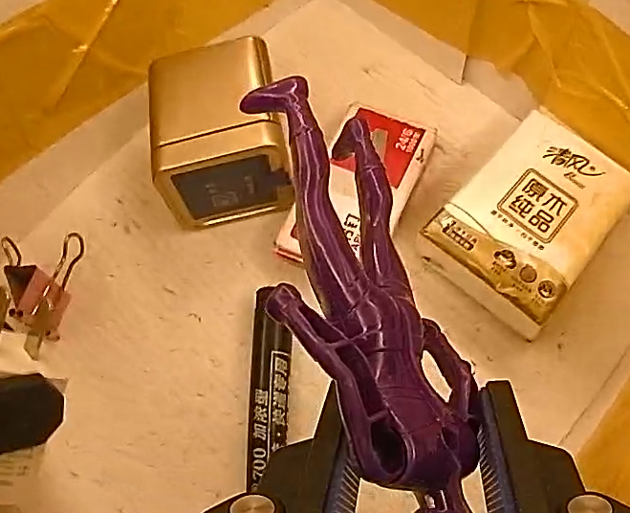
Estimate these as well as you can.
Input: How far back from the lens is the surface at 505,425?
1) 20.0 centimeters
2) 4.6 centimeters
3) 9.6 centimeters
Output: 3
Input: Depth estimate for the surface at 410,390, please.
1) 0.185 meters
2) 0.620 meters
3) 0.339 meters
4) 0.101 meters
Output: 4
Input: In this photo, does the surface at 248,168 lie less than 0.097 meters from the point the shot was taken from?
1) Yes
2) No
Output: 2
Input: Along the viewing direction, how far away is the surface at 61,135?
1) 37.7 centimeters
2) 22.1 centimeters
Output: 2
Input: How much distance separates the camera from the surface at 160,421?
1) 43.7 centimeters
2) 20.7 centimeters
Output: 2
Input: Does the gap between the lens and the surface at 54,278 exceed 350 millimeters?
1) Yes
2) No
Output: 2
